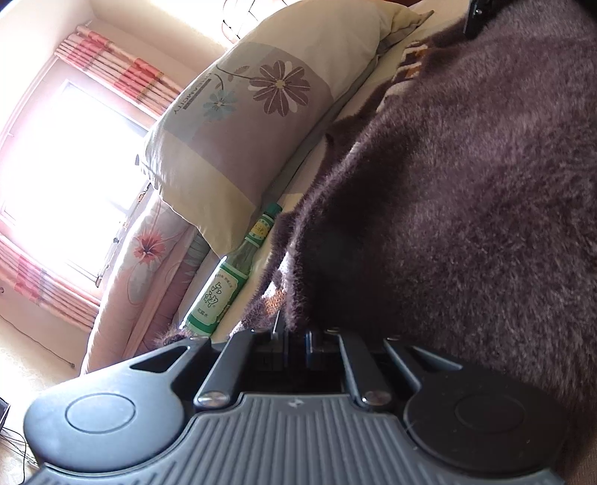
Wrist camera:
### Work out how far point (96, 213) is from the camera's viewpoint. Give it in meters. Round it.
About 2.03 m.

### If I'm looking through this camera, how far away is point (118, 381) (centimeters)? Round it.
It's 6 cm away.

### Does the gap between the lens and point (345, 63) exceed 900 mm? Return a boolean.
false

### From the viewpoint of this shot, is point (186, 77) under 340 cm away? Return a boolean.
true

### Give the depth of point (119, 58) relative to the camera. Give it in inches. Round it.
64 in, roughly.

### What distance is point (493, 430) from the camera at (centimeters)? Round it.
4 cm.

